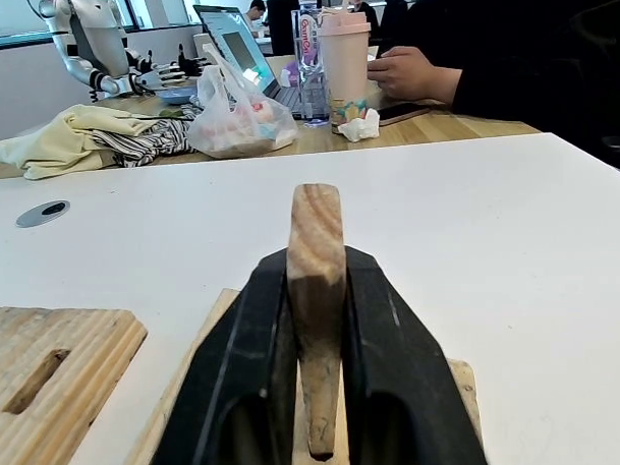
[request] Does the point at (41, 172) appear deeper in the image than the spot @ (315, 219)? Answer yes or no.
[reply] yes
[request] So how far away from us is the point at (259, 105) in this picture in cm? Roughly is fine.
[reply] 49 cm
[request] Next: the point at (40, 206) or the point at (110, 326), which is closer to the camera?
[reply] the point at (110, 326)
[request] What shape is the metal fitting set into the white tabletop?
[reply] Round
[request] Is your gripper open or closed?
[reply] Closed on a wooden piece
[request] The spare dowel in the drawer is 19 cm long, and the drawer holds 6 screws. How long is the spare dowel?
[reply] 19 cm
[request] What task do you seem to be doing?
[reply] You seem to be assembling wooden parts by fitting a held piece into a slot.
